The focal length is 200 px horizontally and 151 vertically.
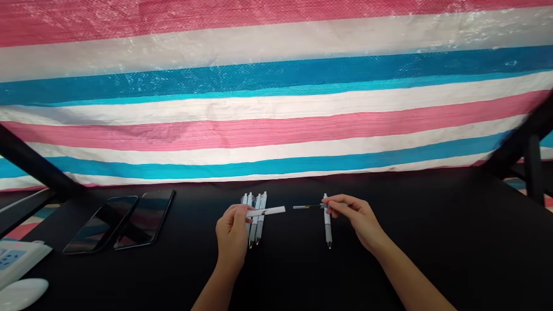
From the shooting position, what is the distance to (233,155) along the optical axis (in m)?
0.41

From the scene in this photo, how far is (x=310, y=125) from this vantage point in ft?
1.16

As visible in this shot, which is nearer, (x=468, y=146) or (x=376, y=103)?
(x=376, y=103)

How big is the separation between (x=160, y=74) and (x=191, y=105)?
0.08 meters

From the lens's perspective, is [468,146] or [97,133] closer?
[97,133]

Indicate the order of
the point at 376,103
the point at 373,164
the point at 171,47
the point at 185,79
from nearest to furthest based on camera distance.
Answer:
the point at 171,47
the point at 185,79
the point at 376,103
the point at 373,164

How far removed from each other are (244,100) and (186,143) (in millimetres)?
163

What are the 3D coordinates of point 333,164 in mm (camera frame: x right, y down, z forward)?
(133, 26, 464)

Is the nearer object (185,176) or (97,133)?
(97,133)

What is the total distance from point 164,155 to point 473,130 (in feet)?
2.18

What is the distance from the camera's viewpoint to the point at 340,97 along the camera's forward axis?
12.23 inches

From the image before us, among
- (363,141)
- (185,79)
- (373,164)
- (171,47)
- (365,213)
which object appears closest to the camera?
(171,47)

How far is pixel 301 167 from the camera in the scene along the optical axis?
0.47 meters

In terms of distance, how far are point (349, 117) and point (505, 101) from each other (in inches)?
12.81

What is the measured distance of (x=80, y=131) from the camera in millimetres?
375

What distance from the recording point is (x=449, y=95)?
12.59 inches

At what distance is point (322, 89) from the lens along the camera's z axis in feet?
0.97

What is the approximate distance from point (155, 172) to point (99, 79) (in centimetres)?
28.3

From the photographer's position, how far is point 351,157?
44.5 centimetres

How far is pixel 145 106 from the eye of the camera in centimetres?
35.4

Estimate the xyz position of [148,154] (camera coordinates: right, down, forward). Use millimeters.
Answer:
(-258, -5, 416)

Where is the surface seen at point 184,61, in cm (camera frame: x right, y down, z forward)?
(-12.9, -17.3, 26.0)

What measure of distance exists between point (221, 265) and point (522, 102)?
688 mm
